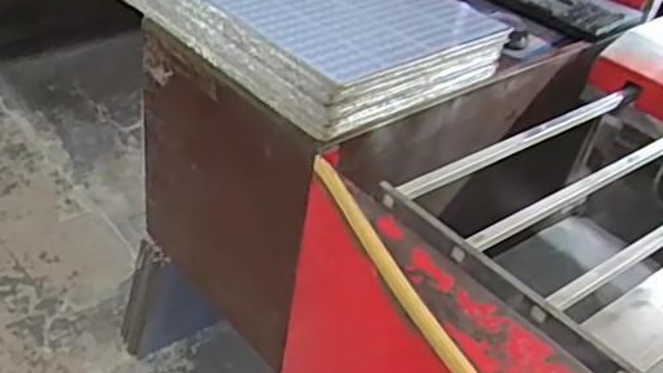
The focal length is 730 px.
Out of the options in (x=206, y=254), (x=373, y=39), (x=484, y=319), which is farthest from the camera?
(x=206, y=254)

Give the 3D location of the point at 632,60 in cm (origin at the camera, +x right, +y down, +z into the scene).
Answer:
(48.5, -20.2, 128.7)

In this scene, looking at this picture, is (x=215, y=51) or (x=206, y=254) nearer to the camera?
(x=215, y=51)

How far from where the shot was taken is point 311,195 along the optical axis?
3.174 feet

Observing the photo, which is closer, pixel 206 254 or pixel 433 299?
pixel 433 299

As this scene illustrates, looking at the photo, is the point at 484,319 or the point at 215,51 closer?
the point at 484,319

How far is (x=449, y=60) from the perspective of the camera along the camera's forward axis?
108.1 centimetres

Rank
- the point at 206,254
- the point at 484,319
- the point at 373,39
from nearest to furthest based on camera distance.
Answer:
the point at 484,319 < the point at 373,39 < the point at 206,254

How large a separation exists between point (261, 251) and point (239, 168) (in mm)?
134

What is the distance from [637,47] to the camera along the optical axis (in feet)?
4.15

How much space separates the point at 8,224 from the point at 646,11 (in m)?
1.76

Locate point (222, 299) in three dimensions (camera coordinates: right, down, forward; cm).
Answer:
(-19.2, 19.9, 124.8)

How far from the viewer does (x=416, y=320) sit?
0.74 metres

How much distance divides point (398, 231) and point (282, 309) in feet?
1.15

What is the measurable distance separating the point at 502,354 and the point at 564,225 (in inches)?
44.39

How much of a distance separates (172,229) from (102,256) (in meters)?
0.82

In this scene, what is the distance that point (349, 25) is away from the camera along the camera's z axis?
1.06 m

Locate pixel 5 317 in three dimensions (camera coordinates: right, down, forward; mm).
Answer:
(-871, 351, 1838)

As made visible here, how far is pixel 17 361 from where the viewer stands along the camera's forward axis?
5.656ft

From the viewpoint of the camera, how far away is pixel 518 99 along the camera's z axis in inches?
49.36

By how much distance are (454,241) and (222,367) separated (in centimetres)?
109.1

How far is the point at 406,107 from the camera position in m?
1.06

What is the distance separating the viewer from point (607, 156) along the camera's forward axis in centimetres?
170.4
